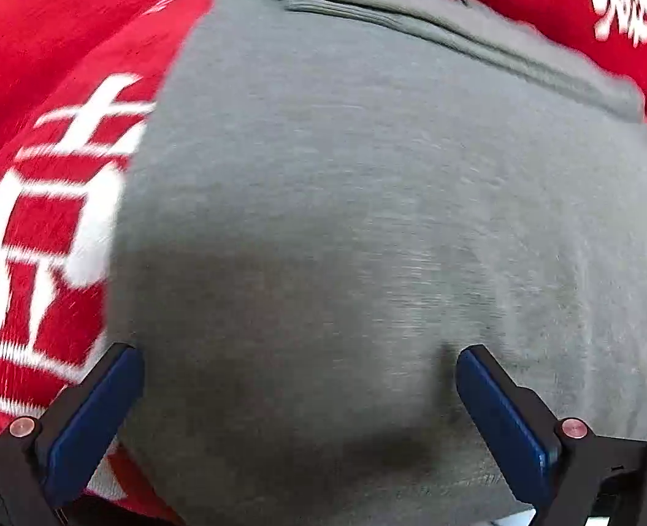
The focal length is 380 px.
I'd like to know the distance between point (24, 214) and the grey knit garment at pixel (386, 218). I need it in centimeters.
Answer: ~14.5 cm.
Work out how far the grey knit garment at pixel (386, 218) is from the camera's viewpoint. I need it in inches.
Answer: ~5.2 in.
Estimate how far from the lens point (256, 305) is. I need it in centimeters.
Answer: ~11.5 cm.
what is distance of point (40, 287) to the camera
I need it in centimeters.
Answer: ~11.1 cm.
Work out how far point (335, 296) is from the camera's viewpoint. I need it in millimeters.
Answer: ~120 mm.
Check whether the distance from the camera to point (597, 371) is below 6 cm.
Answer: No.
